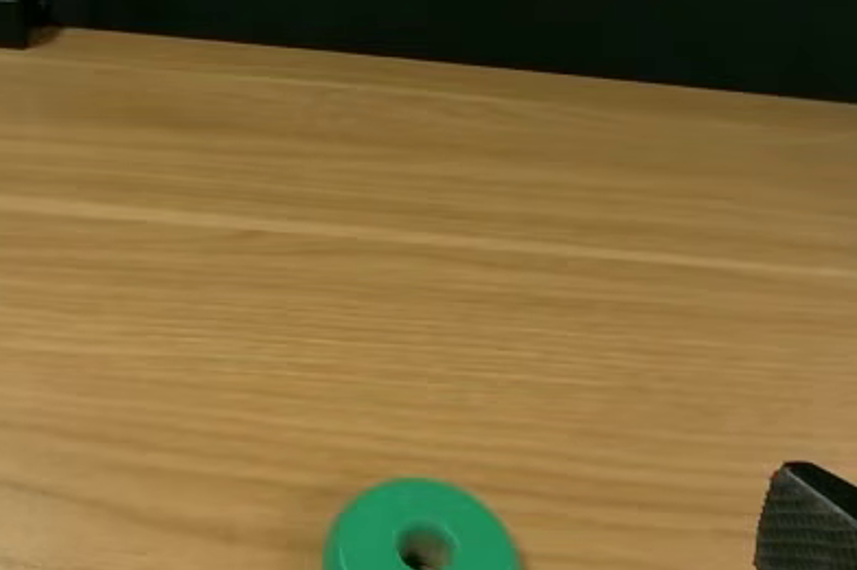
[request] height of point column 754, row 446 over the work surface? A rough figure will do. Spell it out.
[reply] zero millimetres
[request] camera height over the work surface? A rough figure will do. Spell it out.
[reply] two hundred thirty-two millimetres
